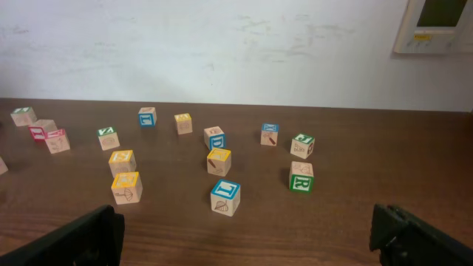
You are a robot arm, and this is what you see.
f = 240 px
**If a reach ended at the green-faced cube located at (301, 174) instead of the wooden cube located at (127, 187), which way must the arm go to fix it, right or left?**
Left.

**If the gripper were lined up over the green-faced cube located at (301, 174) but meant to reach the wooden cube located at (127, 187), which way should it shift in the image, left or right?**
Left.

